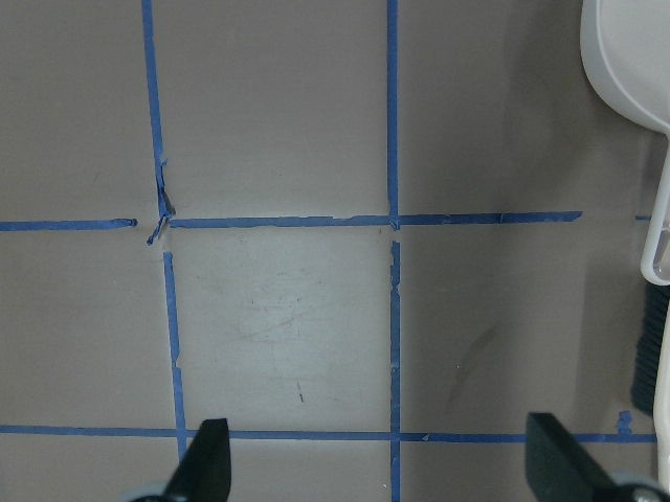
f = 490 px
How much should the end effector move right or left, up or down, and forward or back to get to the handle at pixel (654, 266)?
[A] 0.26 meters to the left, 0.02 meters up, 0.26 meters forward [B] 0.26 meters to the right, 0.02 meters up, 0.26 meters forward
[B]
